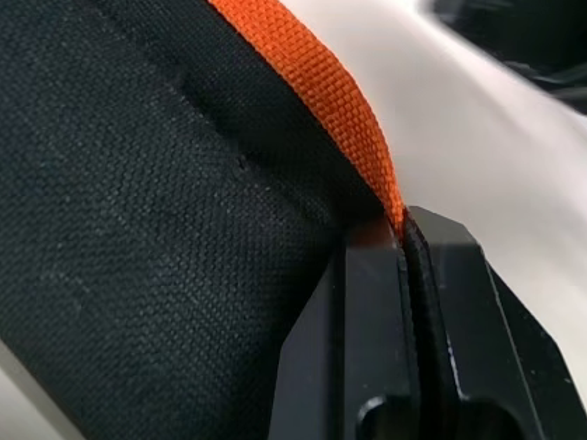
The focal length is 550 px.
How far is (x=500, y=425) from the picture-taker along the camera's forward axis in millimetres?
57

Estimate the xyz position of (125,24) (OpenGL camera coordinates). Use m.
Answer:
(-0.028, 0.033, -0.093)

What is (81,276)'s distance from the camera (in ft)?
0.255

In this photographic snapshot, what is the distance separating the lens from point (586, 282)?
0.459ft

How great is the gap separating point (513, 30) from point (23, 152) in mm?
69

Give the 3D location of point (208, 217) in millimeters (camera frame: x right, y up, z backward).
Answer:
(-13, 0, -85)

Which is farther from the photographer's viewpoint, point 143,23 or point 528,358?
point 143,23

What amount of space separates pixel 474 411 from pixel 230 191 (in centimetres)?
4.9

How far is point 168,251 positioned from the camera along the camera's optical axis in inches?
3.19

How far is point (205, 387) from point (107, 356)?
1.4 centimetres

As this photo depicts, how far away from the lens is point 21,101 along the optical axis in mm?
81

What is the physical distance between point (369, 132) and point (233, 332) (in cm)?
4.0

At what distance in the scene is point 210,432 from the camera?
7.7 cm

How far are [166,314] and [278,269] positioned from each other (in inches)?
0.70

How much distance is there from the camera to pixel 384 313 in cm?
6.5

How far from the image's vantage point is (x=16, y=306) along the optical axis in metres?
0.078

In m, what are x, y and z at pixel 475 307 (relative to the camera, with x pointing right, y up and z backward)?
(0.022, -0.010, -0.065)

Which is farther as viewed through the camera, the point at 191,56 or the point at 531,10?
the point at 191,56

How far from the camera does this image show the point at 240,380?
0.079 m
